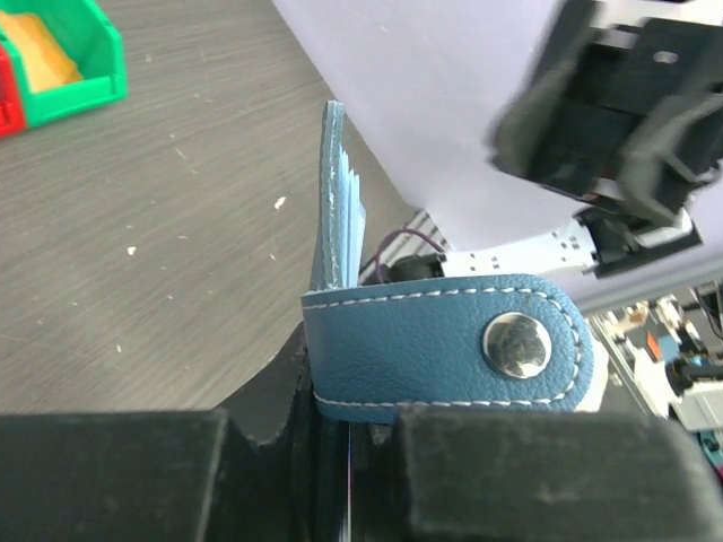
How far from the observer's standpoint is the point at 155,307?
19.42 inches

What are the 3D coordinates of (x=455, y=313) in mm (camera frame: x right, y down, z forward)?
(14, 6, 71)

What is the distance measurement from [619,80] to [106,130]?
497 mm

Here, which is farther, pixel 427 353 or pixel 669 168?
pixel 669 168

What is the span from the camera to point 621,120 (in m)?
0.264

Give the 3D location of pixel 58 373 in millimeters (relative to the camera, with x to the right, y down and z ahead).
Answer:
(-264, 89, 409)

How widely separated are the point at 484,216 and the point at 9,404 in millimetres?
741

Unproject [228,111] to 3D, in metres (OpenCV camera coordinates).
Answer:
(-0.185, -0.222, 0.672)

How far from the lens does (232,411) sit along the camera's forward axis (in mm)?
78

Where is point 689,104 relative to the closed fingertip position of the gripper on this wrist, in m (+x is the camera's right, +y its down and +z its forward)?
(0.156, -0.093, 0.074)

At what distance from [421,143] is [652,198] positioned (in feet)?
2.176

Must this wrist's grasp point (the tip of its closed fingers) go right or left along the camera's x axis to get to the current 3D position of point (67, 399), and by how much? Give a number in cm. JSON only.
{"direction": "left", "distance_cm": 24.5}

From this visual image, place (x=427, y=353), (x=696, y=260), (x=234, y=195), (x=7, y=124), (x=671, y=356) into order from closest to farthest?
(x=427, y=353) → (x=7, y=124) → (x=234, y=195) → (x=696, y=260) → (x=671, y=356)

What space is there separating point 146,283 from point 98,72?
0.234m

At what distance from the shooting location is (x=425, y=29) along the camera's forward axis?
0.777 metres

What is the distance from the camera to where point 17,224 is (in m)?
0.427

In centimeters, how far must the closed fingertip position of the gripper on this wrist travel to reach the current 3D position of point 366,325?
7.6

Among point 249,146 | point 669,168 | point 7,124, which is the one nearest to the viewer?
point 669,168

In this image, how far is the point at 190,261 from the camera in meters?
0.543

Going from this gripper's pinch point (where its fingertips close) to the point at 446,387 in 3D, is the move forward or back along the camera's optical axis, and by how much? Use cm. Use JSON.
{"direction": "back", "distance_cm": 7.8}

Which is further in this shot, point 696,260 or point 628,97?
point 696,260

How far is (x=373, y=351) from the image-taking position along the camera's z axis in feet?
0.244

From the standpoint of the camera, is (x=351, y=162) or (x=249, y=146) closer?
(x=249, y=146)

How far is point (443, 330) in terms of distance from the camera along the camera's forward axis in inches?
2.83

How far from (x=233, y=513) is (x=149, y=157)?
58.8 cm

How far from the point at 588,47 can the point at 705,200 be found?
57.9 centimetres

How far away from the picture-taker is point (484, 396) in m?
0.070
